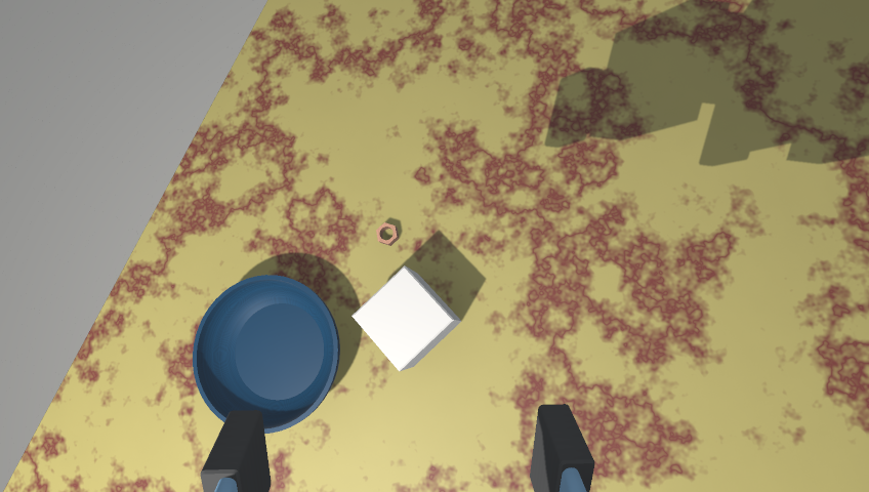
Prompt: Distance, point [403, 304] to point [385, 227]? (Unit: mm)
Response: 66 millimeters.

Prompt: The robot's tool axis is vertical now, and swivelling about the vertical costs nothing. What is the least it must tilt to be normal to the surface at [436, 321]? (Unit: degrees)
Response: 0 degrees.

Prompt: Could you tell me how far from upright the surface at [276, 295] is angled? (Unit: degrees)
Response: 52 degrees.

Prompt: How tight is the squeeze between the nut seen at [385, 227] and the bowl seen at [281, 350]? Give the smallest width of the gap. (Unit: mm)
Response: 51 millimeters.

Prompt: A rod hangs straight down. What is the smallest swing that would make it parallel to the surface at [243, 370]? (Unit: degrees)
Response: 88 degrees.

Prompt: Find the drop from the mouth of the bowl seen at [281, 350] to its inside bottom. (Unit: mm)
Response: 20 millimeters.

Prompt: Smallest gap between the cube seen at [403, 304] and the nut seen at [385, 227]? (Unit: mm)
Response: 26 millimeters.

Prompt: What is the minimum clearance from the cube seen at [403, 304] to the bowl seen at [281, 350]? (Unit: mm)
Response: 16 millimeters.

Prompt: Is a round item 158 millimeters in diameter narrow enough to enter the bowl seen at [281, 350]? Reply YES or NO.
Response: NO.

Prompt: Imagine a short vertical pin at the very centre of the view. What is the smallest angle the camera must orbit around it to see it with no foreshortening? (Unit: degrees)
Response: 77 degrees.

